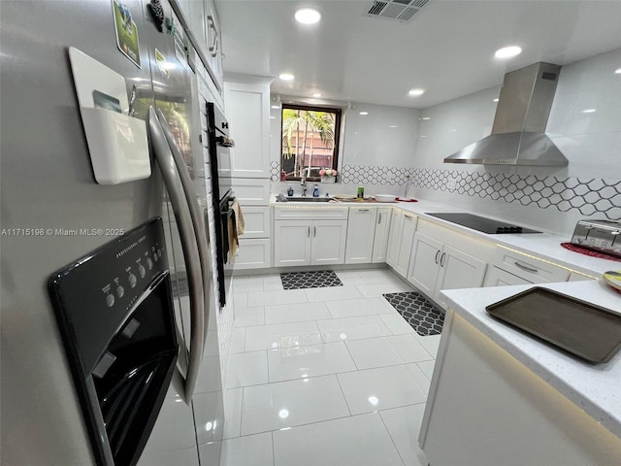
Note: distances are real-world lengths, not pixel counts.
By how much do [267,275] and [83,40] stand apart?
2.95 metres

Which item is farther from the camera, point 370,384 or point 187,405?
point 370,384

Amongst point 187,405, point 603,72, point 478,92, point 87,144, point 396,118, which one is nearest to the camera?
point 87,144

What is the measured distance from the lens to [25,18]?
0.23 meters

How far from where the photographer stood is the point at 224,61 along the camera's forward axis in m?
2.22

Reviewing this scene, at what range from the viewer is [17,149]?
216 millimetres

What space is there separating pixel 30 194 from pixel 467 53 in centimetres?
249

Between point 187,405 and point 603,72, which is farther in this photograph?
point 603,72

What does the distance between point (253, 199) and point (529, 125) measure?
8.40ft

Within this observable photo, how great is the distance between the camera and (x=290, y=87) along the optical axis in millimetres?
2900

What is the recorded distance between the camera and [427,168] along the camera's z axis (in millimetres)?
3455

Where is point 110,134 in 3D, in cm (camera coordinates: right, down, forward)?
(-25, -12, 31)

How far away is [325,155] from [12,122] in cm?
361

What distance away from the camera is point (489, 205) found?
2.60 metres

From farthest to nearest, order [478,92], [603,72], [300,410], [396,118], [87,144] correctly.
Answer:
[396,118], [478,92], [603,72], [300,410], [87,144]

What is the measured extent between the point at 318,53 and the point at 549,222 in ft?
7.65

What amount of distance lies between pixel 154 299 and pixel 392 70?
8.37ft

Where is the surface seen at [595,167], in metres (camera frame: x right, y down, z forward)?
(2.04, -0.47, 1.82)

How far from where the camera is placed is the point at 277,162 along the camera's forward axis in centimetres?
339

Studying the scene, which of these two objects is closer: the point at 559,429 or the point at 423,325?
the point at 559,429

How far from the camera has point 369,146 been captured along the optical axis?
3576 millimetres

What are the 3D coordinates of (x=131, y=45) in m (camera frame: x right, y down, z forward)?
(-0.30, -0.31, 0.42)

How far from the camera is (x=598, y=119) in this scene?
180 centimetres
